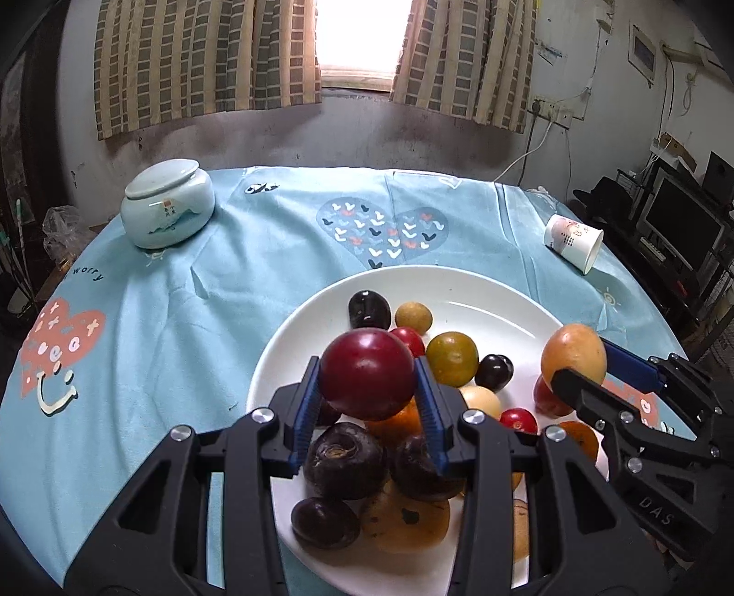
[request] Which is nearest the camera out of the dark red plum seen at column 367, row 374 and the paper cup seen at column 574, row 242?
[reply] the dark red plum
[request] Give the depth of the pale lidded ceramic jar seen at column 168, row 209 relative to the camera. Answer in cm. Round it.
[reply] 25 centimetres
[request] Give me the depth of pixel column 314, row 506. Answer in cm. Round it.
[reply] 10 centimetres
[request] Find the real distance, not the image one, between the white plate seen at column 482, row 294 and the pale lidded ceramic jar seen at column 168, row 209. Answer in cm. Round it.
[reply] 34 centimetres
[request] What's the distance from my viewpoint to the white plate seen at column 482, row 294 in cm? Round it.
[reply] 24 centimetres
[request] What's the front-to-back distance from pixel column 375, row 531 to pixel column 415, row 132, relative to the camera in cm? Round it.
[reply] 74 centimetres
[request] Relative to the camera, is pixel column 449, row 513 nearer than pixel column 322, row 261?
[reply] yes
